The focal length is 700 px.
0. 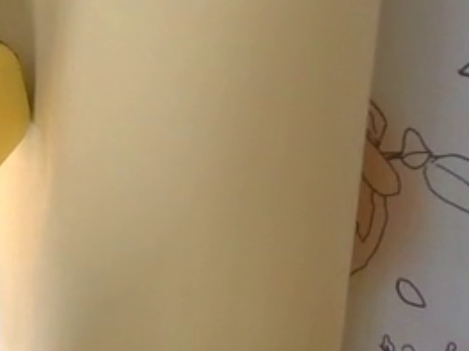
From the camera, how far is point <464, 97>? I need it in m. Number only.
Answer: 0.084
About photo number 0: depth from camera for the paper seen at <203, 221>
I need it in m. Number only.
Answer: 0.088
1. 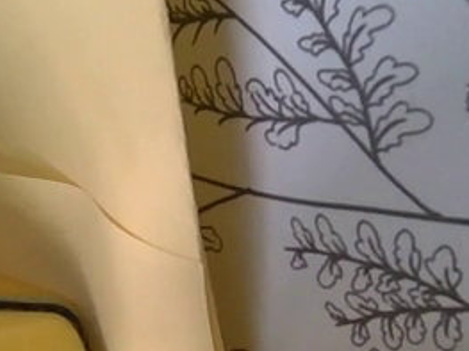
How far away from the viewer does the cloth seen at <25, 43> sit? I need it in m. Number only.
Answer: 0.087
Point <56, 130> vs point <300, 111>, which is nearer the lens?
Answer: point <300, 111>
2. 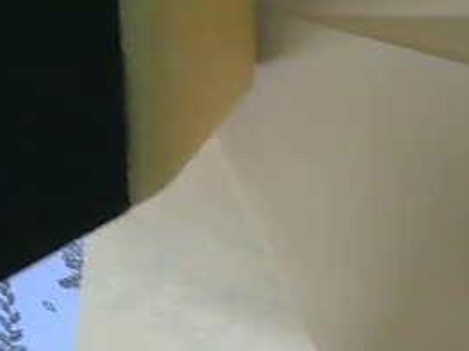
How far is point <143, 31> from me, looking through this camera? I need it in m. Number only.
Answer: 0.072
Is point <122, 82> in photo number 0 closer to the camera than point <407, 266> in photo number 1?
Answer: No
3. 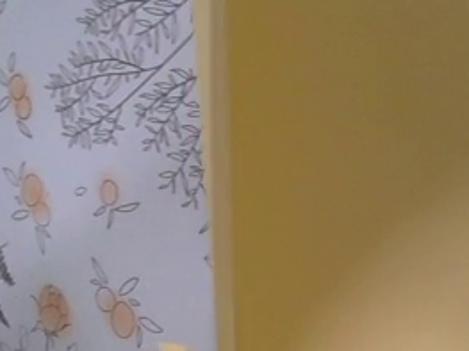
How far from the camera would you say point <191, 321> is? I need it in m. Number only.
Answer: 0.207
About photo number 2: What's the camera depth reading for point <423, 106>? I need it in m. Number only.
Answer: 0.100
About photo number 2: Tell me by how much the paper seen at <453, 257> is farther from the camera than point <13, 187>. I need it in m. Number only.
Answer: 0.033
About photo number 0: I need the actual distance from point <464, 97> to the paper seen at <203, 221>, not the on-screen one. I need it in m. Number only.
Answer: 0.035
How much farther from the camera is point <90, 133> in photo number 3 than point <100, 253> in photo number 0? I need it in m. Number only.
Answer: 0.133
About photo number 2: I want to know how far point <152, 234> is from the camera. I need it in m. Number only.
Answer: 0.128
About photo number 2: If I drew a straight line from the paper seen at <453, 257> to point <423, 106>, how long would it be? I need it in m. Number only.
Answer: 0.022
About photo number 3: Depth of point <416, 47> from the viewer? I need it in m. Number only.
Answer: 0.148
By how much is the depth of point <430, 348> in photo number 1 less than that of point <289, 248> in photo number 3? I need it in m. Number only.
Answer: 0.102
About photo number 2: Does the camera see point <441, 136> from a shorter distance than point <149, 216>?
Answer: Yes
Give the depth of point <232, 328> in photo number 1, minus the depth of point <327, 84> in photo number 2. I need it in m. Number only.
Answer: -0.026
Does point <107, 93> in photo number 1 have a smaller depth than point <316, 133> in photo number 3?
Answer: Yes
